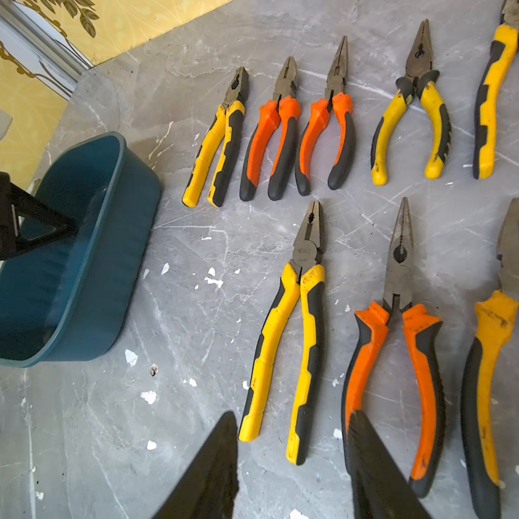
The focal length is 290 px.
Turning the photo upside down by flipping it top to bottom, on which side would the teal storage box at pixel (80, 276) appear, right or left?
Left.

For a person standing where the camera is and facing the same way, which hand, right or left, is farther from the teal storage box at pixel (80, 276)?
Right.

